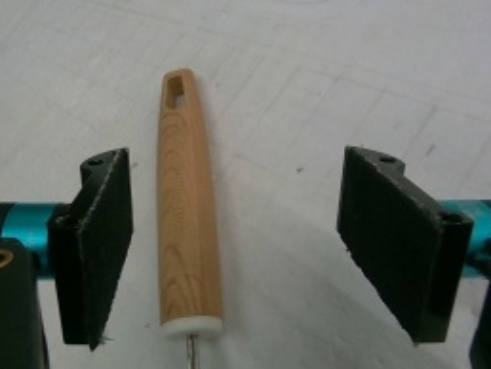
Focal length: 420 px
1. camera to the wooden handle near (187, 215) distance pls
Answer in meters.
0.15 meters
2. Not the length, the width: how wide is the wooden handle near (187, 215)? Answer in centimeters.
2 centimeters
